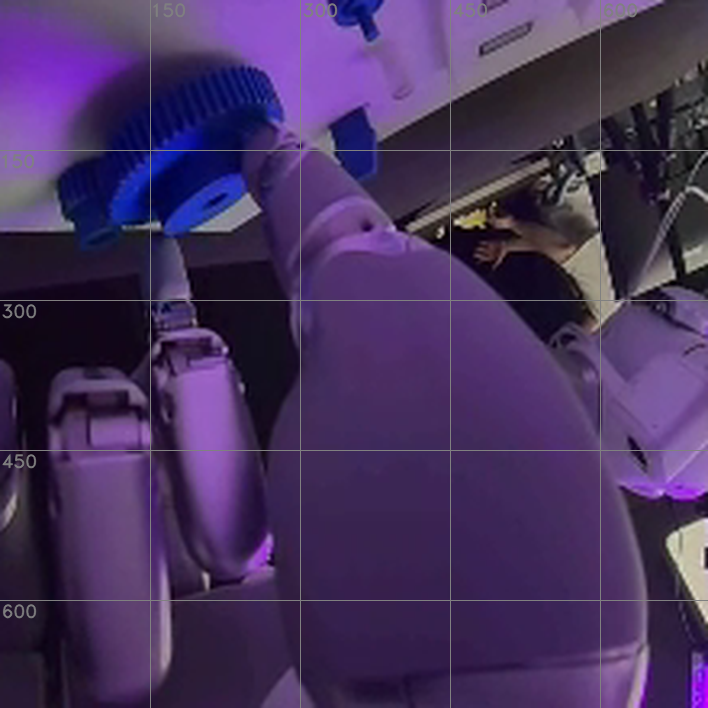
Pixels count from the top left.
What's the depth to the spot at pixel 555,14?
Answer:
0.159 m.
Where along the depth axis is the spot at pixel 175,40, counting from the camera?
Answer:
0.092 m.
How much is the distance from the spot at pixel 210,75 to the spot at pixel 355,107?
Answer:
0.097 m.
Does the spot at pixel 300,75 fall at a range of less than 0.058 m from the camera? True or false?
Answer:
False.
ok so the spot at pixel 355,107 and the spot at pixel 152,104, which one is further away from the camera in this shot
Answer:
The spot at pixel 355,107.
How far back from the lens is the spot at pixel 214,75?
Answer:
0.108 m.
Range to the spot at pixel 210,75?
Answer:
0.108 m.
